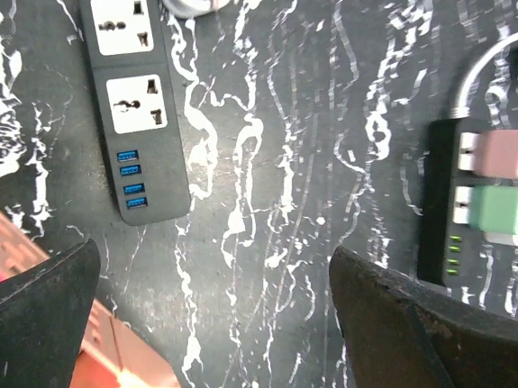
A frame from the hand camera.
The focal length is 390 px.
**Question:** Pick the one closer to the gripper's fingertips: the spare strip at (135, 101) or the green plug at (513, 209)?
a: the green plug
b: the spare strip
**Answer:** b: the spare strip

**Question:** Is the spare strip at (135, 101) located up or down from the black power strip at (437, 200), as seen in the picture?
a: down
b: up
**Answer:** b: up

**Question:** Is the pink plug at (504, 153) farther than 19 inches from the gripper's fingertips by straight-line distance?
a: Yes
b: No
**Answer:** b: No

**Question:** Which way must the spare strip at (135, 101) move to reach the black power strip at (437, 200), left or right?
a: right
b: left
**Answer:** a: right

